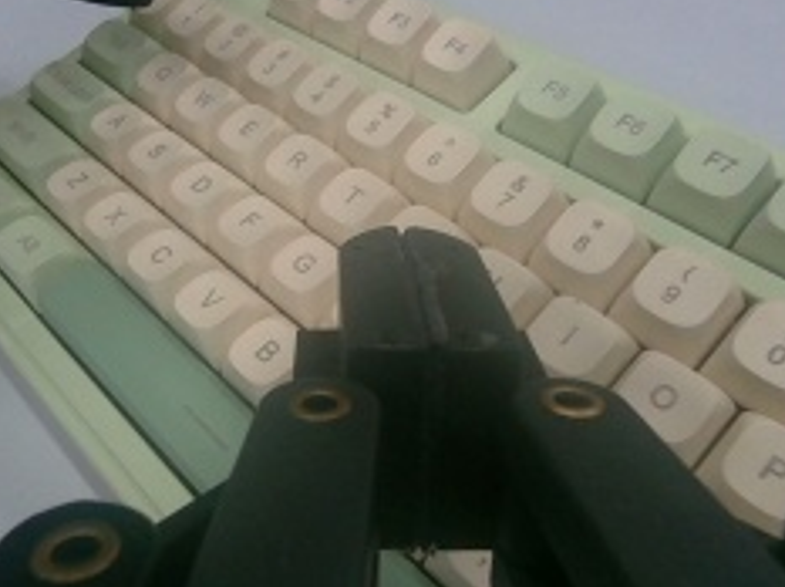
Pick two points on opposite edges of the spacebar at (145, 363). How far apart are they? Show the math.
Physical span ~ 1.7 cm
Edges: (111, 395), (176, 336)
Apparent span = sqrt((176 - 111)**2 + (395 - 336)**2) = 88 px
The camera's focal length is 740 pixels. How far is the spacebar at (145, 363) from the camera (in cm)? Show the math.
Distance from the camera = focal length * physical span / apparent span = 740 * 1.7 / 88 = 14.3 cm
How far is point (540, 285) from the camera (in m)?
0.139
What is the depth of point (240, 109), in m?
0.184
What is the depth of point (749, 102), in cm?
19.9
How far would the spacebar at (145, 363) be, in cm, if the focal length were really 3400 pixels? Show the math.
Distance from the camera = focal length * physical span / apparent span = 3400 * 1.7 / 88 = 65.7 cm
